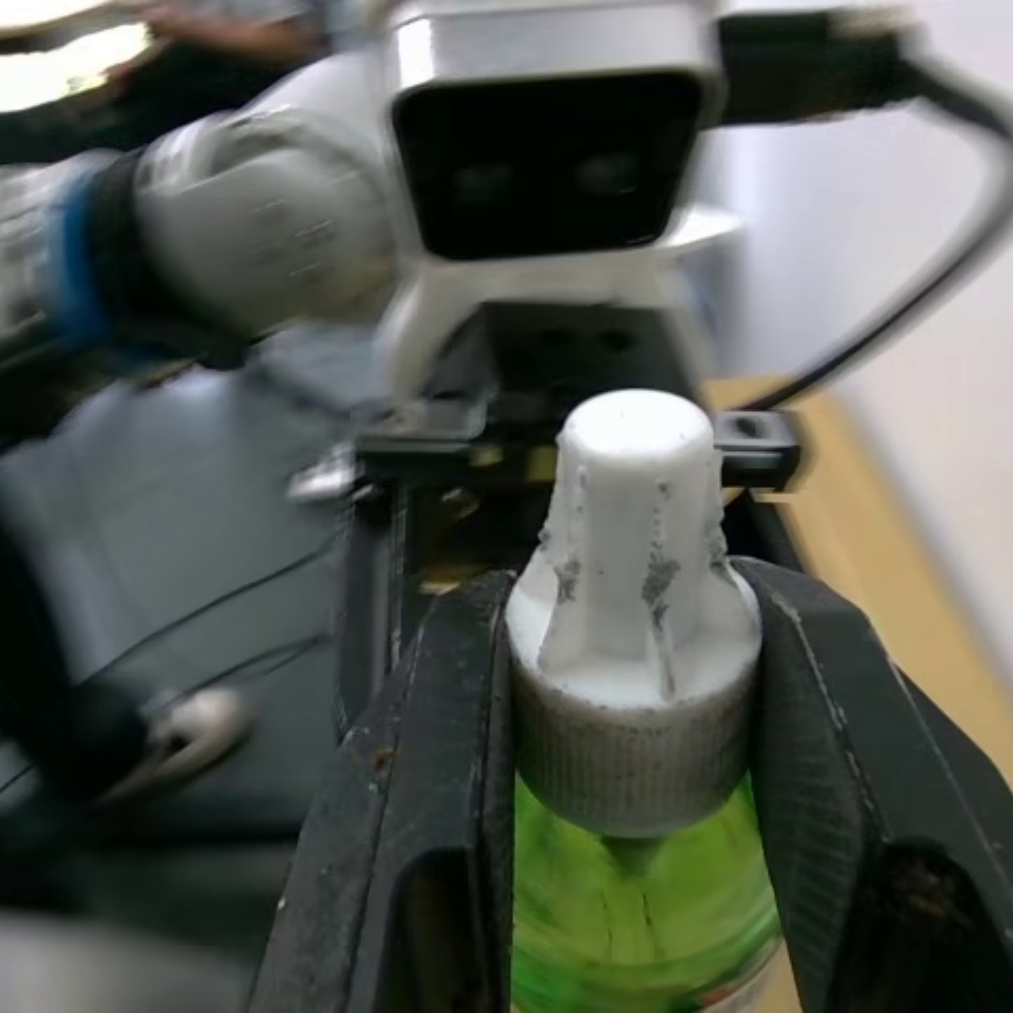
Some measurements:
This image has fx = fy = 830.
> How wide is the white cap at pixel x=629, y=613 from the gripper's point of view?
25 mm
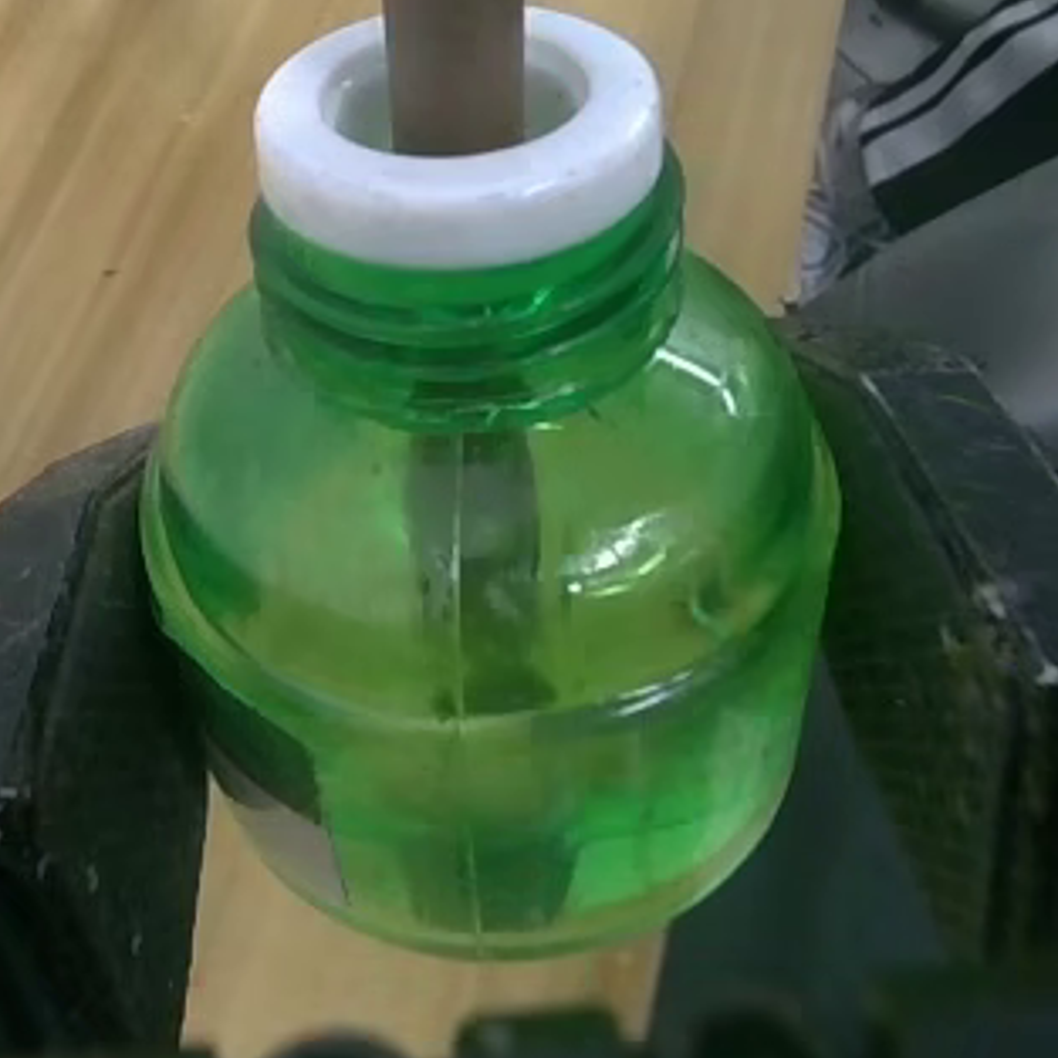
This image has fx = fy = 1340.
> How wide is the bottle at pixel x=596, y=420 from the gripper's point of view?
41 mm
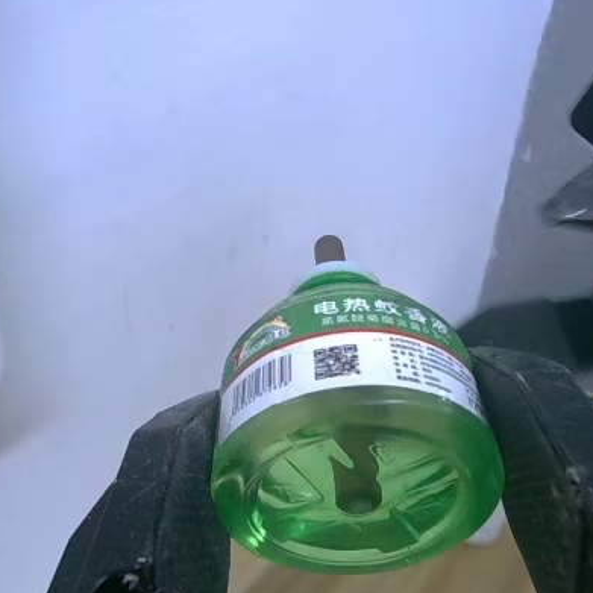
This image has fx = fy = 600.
> How wide is the green bottle at pixel x=357, y=461 from the gripper's point of view?
48 mm
